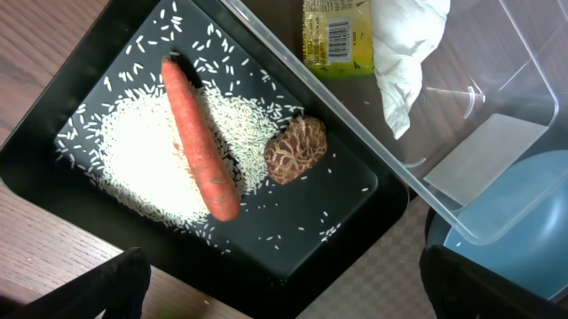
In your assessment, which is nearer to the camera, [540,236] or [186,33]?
[186,33]

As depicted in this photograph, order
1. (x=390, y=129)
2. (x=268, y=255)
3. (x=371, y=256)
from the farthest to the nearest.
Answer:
(x=371, y=256) → (x=268, y=255) → (x=390, y=129)

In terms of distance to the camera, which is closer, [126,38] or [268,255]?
[126,38]

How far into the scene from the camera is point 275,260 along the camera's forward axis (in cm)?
30.0

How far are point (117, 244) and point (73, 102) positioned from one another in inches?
4.44

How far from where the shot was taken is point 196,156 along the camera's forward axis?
224mm

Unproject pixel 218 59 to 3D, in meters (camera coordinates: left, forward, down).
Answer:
(0.053, 0.226, -0.079)

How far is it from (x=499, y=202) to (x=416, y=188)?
102mm

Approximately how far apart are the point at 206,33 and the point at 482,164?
10.10 inches

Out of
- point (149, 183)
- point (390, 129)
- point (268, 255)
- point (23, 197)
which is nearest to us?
point (23, 197)

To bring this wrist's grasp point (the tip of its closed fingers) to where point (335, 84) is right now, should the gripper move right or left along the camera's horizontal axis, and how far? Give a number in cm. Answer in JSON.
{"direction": "right", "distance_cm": 4.4}

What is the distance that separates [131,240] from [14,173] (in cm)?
9.3

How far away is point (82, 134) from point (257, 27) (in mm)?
174

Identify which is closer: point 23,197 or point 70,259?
point 23,197

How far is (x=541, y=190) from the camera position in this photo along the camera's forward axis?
22.5 centimetres

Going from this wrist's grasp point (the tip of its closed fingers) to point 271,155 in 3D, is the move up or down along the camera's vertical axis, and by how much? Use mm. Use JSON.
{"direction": "up", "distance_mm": 37}

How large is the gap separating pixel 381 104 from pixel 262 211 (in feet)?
0.491

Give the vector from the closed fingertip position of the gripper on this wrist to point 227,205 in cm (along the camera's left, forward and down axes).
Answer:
(4.7, 14.1, 0.3)

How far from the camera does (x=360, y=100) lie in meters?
0.259

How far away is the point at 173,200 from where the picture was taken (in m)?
0.258

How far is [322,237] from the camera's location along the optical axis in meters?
0.301

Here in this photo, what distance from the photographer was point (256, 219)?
279 mm

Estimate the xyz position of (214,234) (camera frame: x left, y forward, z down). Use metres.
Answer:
(0.069, 0.277, 0.072)

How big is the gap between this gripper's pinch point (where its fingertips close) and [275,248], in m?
0.208

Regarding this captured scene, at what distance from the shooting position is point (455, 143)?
0.289 metres

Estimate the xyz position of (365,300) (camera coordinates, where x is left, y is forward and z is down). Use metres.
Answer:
(-0.095, 0.344, 0.169)

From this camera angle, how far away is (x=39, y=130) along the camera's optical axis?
204mm
